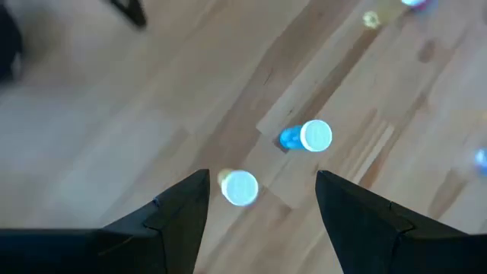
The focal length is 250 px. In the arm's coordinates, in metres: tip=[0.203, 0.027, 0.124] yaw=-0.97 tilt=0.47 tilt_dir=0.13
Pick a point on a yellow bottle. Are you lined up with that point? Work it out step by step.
Yellow bottle: at (240, 187)
Spot straight below the gripper: (234, 170)
Offset right in the image ≈ 0.005 m
Offset up in the image ≈ -0.013 m
Image right, in the arm's axes = (cos(yaw), sin(yaw)) = (cos(-0.97), sin(-0.97)) = (0.565, -0.825)
Image up, in the arm's axes = (-sin(yaw), cos(yaw)) = (0.825, 0.565)
Move = offset right × image right + offset up × image up = 0.005 × (0.565, -0.825) + (-0.013) × (0.825, 0.565) = (-0.008, -0.011) m
New position = tip + move = (0.203, 0.027) + (-0.008, -0.011) = (0.195, 0.016) m
Distance to move = √((-0.008)² + (-0.011)²) = 0.014 m
Lined up (within 0.02 m)? 0.014 < 0.02, so yes
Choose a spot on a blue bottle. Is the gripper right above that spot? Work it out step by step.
Blue bottle: at (307, 137)
Spot straight below the gripper: (234, 170)
Offset right in the image ≈ 0.061 m
Offset up in the image ≈ 0.026 m
Image right, in the arm's axes = (cos(yaw), sin(yaw)) = (cos(-0.97), sin(-0.97)) = (0.565, -0.825)
Image up, in the arm's axes = (-sin(yaw), cos(yaw)) = (0.825, 0.565)
Move = offset right × image right + offset up × image up = 0.061 × (0.565, -0.825) + 0.026 × (0.825, 0.565) = (0.056, -0.036) m
New position = tip + move = (0.203, 0.027) + (0.056, -0.036) = (0.259, -0.009) m
Distance to move = √(0.056² + (-0.036)²) = 0.067 m
Lined up (within 0.02 m)? 0.067 ≥ 0.02, so no
